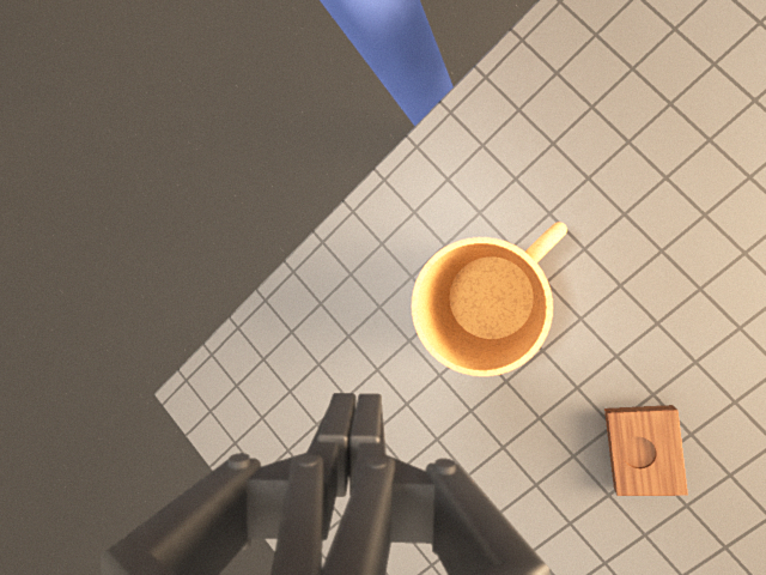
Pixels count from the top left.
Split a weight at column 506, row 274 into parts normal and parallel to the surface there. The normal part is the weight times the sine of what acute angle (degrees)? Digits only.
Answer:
90
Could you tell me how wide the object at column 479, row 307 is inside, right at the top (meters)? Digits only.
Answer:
0.076
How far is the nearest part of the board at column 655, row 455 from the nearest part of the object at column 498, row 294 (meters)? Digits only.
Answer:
0.081
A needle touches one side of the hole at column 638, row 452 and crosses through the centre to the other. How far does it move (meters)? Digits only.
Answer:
0.023
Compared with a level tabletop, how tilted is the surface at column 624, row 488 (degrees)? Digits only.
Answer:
0
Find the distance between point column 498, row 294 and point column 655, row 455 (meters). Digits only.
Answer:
0.160
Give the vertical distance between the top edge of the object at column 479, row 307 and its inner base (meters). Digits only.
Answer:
0.104
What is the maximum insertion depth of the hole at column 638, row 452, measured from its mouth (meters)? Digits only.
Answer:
0.003
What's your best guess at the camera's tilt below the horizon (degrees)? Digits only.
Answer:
75
